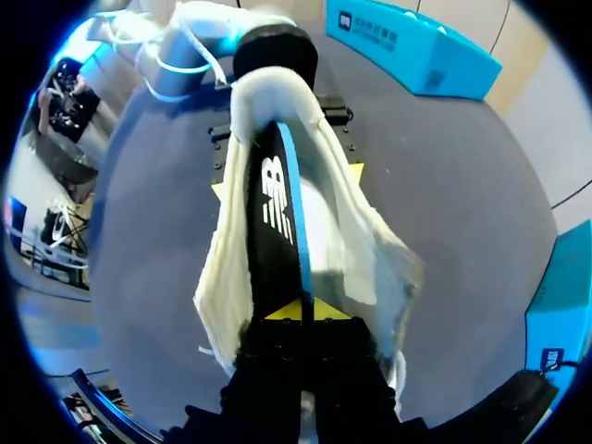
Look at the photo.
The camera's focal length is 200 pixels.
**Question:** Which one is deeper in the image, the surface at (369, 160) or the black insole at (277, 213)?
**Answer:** The surface at (369, 160).

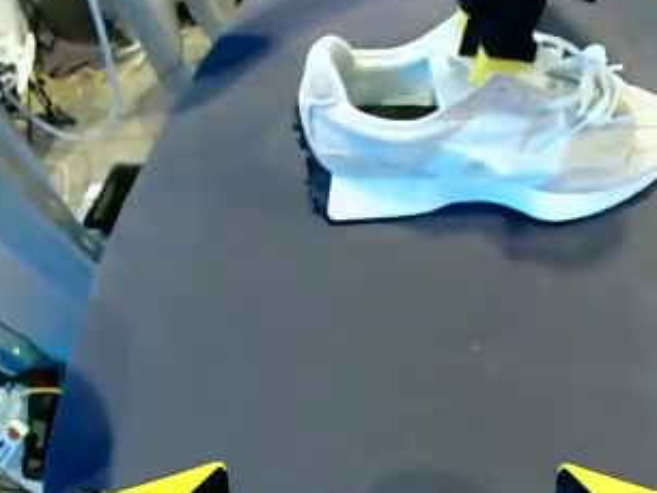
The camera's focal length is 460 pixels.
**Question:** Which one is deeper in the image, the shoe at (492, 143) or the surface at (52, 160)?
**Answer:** The surface at (52, 160).

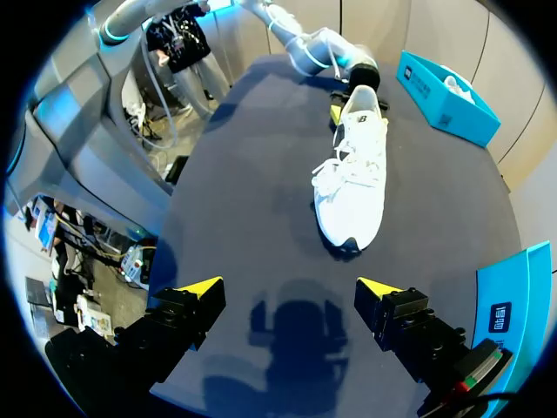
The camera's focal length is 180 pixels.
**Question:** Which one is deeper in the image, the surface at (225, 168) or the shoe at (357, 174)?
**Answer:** The surface at (225, 168).

